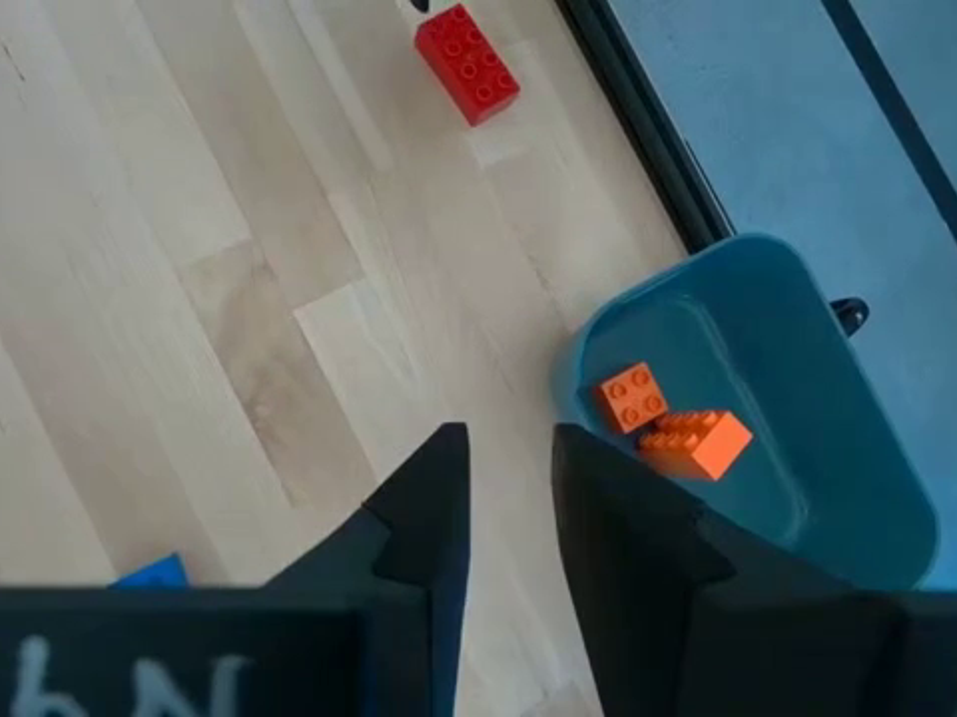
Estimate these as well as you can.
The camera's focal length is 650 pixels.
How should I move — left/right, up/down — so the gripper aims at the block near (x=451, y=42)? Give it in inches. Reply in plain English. Shift it 0.0 inches to the left and 3.8 inches up.
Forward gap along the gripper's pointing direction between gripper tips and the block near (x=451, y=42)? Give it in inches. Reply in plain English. The block near (x=451, y=42): 13.0 inches.
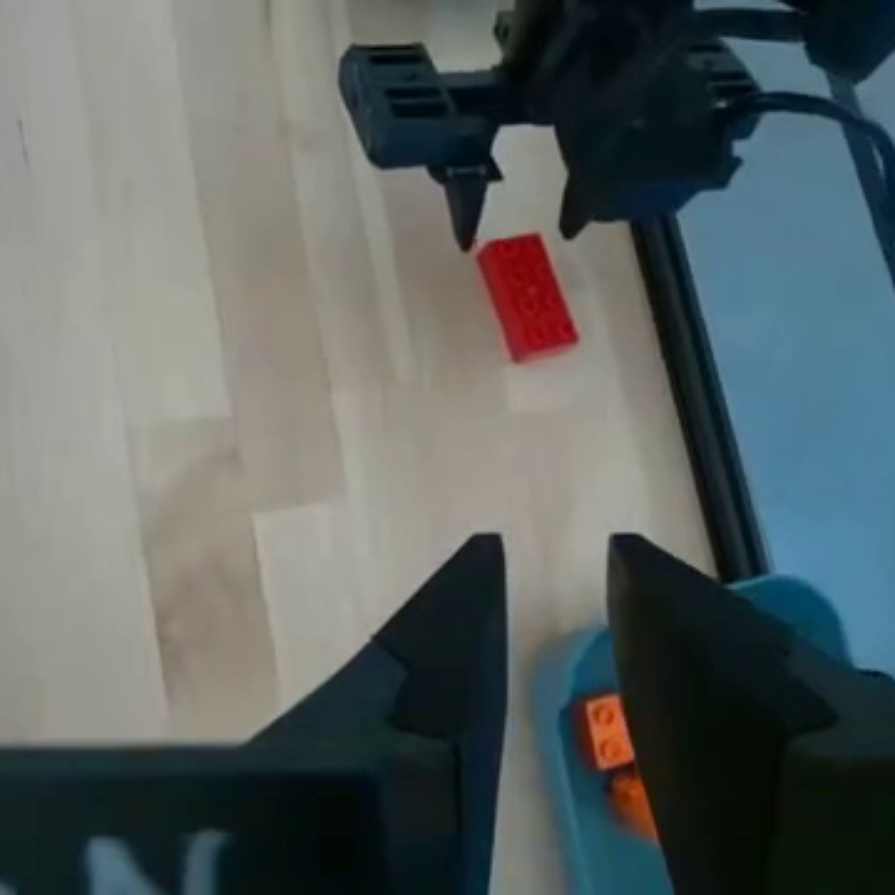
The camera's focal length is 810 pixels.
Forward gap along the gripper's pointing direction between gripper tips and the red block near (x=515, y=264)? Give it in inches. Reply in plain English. The red block near (x=515, y=264): 13.4 inches.
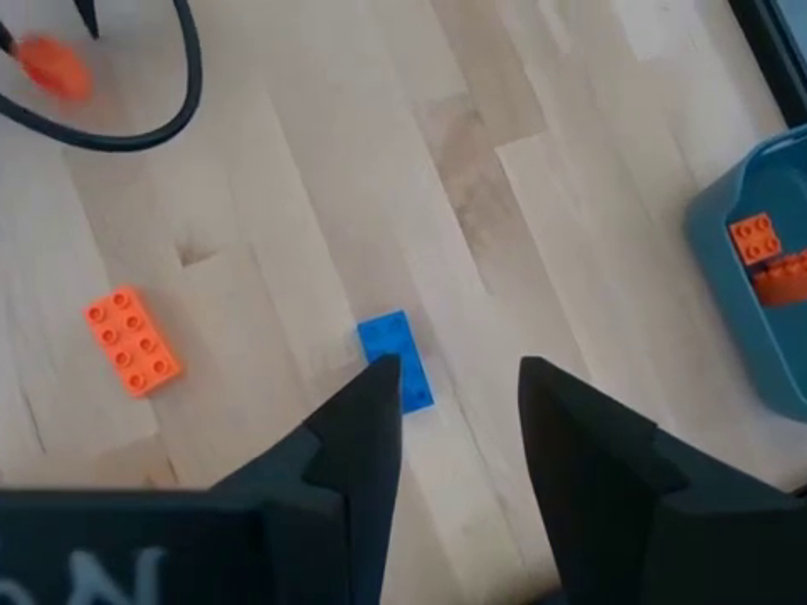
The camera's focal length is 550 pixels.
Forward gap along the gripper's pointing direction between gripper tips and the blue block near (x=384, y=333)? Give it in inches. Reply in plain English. The blue block near (x=384, y=333): 9.1 inches.
